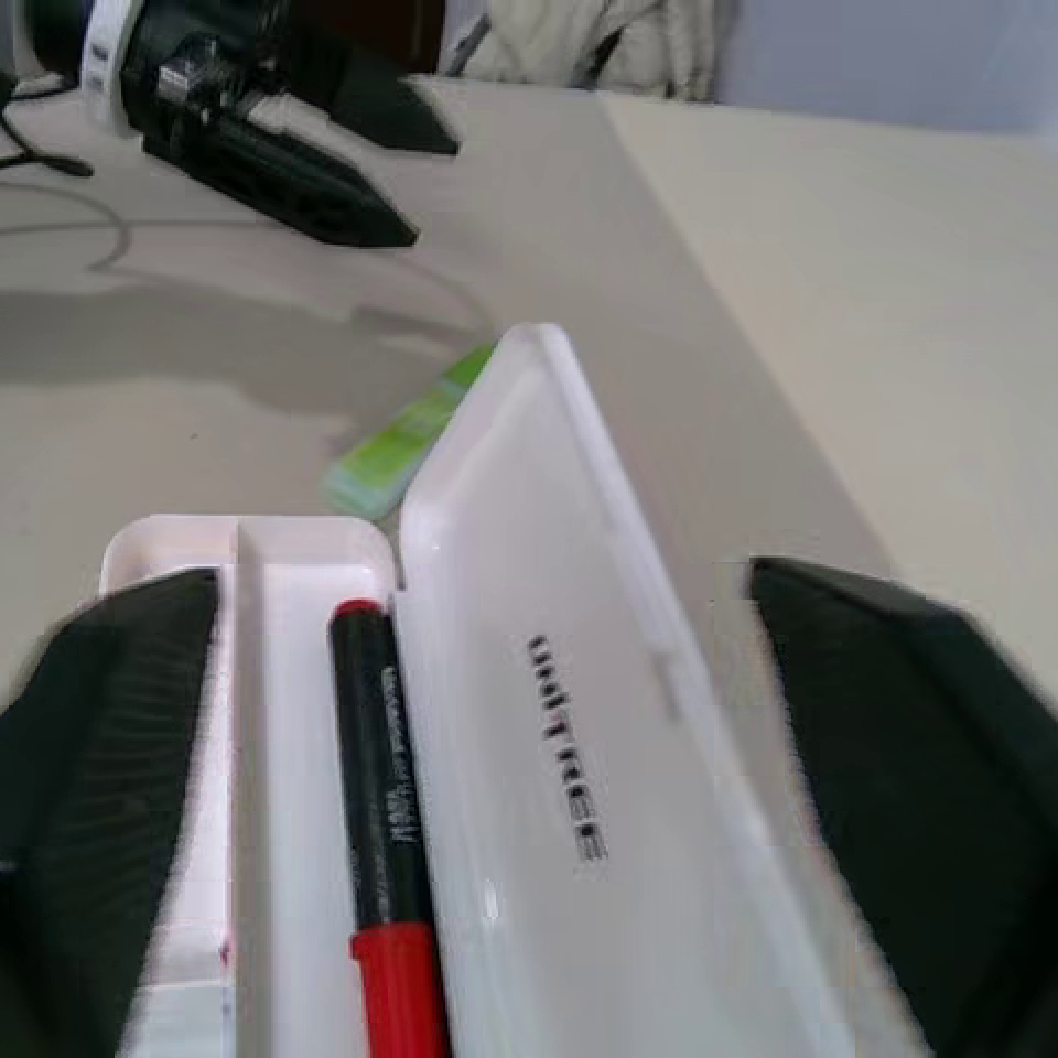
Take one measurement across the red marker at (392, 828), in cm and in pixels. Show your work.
Real span ≈ 1.7 cm
Opposite edges: (349, 834), (419, 826)
Span in the image = √((419 − 349)² + (834 − 826)²) = 70 px
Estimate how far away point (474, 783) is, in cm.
21.4
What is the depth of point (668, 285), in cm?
44.4
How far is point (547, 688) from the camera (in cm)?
18.9
